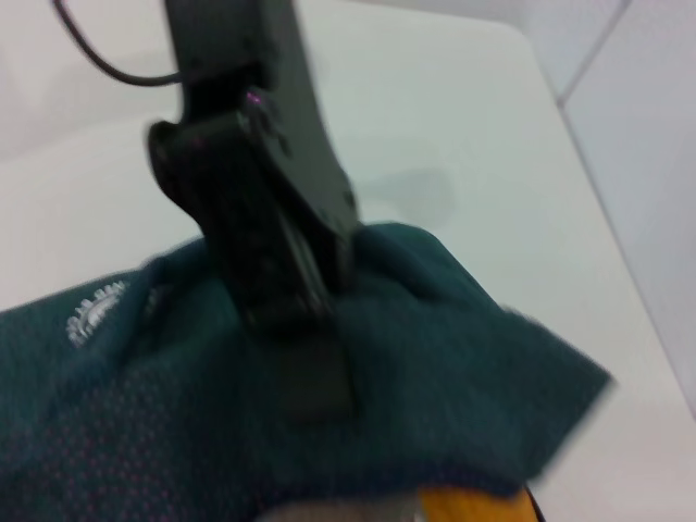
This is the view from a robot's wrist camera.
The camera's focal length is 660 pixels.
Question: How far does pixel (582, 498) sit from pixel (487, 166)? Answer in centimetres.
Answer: 30.3

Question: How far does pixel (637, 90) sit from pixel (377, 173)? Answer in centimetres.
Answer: 20.6

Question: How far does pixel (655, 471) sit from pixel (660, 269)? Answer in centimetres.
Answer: 13.6

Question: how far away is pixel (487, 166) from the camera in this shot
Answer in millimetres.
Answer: 599

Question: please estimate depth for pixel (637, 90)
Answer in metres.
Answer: 0.465

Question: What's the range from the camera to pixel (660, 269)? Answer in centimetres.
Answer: 46.0

